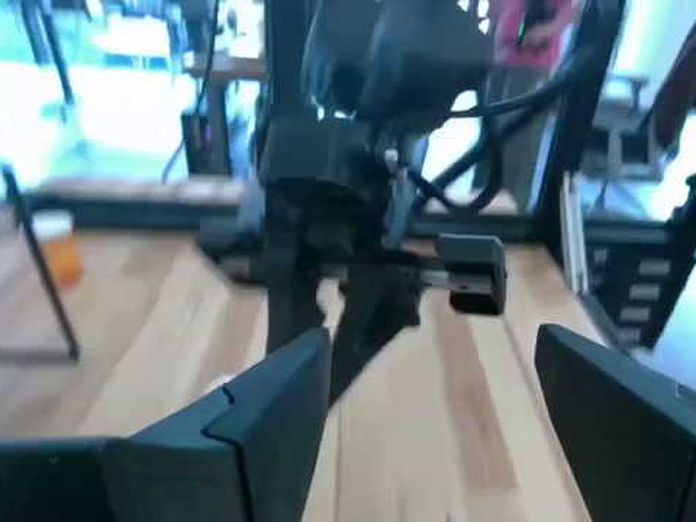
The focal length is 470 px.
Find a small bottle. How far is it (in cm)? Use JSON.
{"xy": [52, 222], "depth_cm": 48.8}
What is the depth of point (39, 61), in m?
3.673
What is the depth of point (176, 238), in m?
0.611
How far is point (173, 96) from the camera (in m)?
3.831
